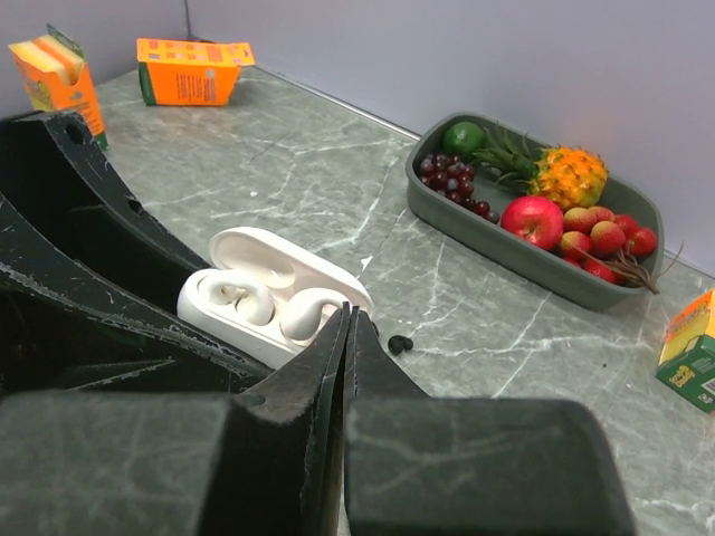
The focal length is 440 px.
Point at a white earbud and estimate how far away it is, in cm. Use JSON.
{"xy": [302, 315], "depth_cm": 15.2}
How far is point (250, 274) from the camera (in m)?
0.16
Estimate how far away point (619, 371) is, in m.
0.51
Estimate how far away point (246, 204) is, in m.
0.56
